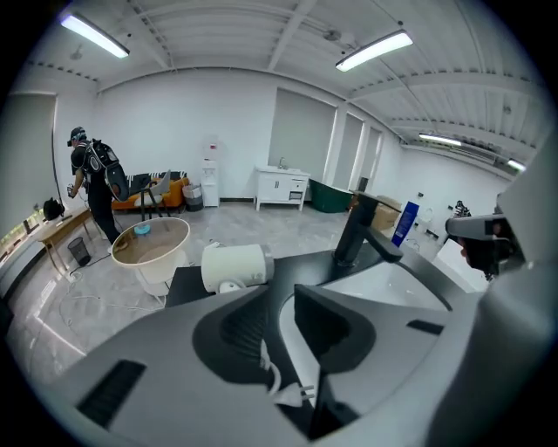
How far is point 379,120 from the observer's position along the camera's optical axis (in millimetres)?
2355

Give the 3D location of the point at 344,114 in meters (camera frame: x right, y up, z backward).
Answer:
(1.497, 2.522, -2.361)

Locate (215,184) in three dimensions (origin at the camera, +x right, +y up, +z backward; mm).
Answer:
(-1109, 666, -2086)

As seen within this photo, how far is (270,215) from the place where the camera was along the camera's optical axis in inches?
89.28

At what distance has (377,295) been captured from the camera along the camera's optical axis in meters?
0.31

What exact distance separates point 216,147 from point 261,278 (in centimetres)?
237.4

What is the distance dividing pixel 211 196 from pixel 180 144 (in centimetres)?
112.1

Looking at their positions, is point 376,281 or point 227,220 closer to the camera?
point 376,281

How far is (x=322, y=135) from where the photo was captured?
100.52 inches

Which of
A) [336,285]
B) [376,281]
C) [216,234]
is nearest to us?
[336,285]

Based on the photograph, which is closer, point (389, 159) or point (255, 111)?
point (255, 111)

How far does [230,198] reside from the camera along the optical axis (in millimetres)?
2552

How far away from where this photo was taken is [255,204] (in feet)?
8.51

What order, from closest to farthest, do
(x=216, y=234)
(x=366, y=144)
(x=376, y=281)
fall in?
(x=376, y=281) < (x=216, y=234) < (x=366, y=144)

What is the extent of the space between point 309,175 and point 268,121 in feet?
4.16

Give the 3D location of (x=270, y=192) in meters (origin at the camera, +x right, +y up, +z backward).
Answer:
(-0.171, 0.553, -2.317)

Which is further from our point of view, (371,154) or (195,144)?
(371,154)

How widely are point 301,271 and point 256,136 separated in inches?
102.08

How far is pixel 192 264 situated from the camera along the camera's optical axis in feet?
3.51

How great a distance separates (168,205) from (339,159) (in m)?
3.70

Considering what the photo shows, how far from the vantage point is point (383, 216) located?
2192mm

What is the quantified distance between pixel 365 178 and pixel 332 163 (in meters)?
1.46

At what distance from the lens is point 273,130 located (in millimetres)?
2233
